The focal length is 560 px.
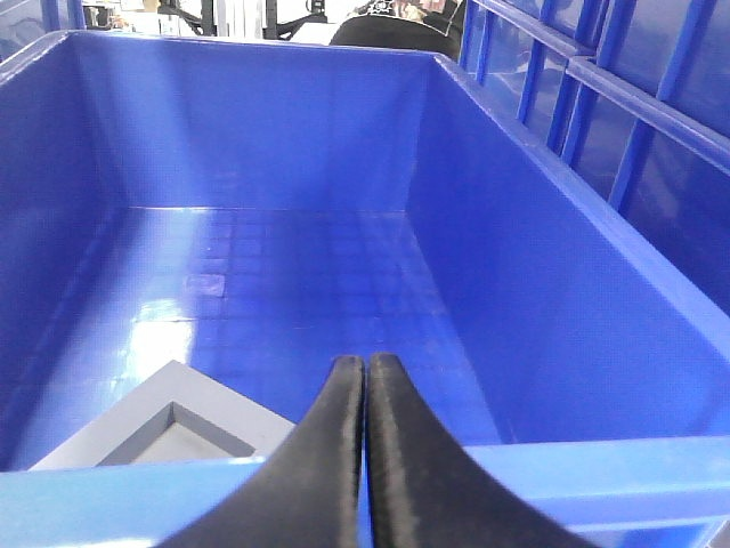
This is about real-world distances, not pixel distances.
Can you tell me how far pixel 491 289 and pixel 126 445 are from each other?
240 millimetres

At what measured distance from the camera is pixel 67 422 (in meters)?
0.344

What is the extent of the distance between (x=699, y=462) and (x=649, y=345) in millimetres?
83

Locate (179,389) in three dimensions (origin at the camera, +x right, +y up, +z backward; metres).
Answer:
(-0.088, -0.064, -0.270)

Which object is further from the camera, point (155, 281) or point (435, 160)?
point (435, 160)

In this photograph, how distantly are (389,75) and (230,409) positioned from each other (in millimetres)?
376

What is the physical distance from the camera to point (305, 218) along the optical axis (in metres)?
0.587

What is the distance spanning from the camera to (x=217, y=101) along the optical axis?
0.529 meters

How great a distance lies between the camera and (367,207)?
1.996ft

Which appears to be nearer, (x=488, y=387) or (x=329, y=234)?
(x=488, y=387)

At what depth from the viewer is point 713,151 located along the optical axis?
392 millimetres

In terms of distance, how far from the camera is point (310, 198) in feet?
1.952

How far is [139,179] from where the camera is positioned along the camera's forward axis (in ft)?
1.843

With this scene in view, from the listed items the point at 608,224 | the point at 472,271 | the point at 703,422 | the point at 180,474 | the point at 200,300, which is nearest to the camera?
the point at 180,474

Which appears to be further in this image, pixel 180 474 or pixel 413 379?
pixel 413 379

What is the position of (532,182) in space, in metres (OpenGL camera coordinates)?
(0.097, 0.043, -0.330)

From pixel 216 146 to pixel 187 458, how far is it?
36.1 centimetres

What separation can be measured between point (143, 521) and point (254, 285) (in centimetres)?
36.0

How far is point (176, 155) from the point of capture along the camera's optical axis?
55.3 cm

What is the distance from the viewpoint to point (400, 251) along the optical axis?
21.45 inches

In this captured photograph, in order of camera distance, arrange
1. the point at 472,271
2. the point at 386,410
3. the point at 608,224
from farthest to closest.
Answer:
the point at 472,271 > the point at 608,224 > the point at 386,410

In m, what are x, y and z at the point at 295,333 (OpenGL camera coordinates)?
(-0.052, -0.060, -0.431)

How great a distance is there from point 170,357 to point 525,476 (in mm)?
312
